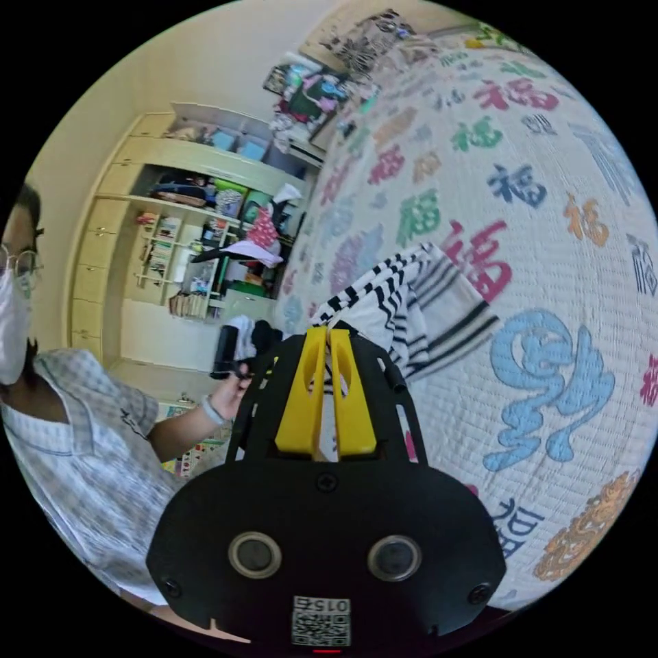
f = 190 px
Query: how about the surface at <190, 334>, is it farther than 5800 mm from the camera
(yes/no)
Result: No.
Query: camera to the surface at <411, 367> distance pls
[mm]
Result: Its depth is about 254 mm.
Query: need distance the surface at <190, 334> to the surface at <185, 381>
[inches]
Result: Somewhere around 27.8 in.
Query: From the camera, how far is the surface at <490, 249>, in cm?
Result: 17.7 cm or so.
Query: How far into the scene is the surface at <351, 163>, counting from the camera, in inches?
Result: That's 21.1 in.
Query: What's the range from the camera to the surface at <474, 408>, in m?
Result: Roughly 0.174 m.
